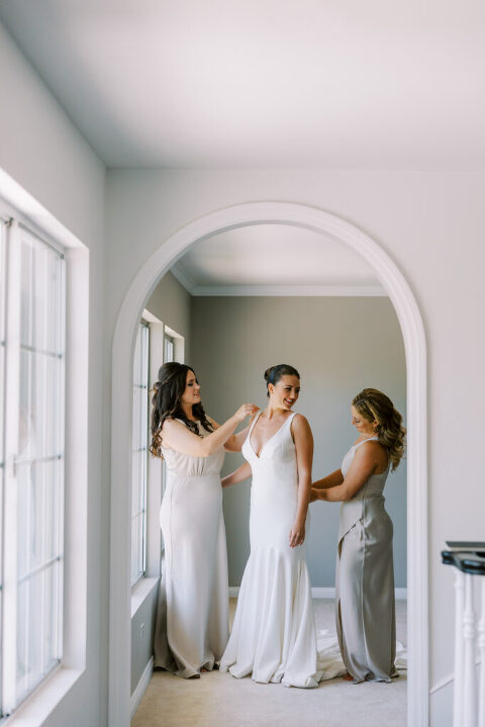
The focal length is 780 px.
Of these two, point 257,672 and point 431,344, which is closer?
point 431,344

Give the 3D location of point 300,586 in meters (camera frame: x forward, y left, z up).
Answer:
(4.30, -0.32, -1.24)

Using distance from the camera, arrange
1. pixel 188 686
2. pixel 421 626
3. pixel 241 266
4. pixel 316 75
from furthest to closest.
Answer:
pixel 241 266 → pixel 188 686 → pixel 421 626 → pixel 316 75

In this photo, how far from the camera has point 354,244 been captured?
3473mm

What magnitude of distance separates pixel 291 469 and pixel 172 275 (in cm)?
214

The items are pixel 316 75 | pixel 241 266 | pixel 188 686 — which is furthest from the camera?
pixel 241 266

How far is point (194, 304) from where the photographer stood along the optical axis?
713 cm

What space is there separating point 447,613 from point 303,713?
41.7 inches

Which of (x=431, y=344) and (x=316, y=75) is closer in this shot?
(x=316, y=75)

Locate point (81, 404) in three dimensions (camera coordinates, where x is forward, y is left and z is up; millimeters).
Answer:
(3111, 647, -166)

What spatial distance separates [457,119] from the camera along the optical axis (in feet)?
9.48

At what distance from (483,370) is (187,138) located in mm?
1614

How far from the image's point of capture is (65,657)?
9.93ft

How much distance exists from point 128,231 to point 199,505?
68.1 inches

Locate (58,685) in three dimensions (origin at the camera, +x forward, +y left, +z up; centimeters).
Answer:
(281, 67, -117)

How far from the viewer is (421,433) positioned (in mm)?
3383

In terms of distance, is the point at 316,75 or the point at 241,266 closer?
the point at 316,75

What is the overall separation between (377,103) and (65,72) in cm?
108

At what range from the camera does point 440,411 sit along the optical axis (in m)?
3.40

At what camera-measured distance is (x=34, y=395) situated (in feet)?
9.03

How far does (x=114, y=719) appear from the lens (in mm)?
3346

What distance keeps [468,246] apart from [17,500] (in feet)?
7.21

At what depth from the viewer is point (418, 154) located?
330cm
